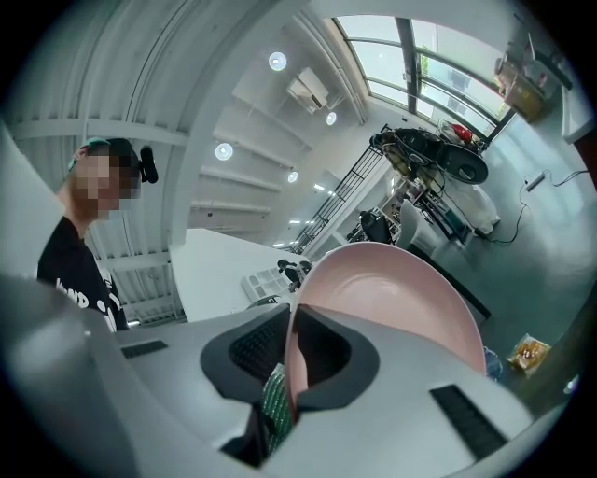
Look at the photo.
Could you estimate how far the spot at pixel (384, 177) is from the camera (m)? 5.167 m
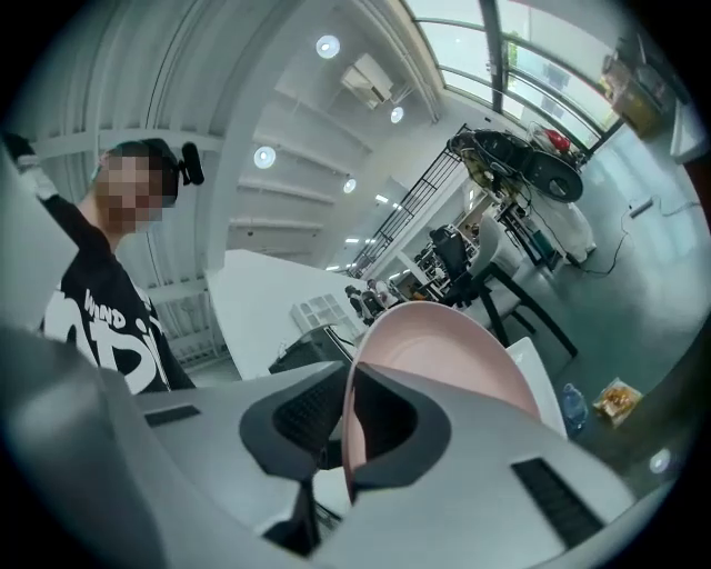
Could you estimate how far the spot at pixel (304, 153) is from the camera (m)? 4.423 m
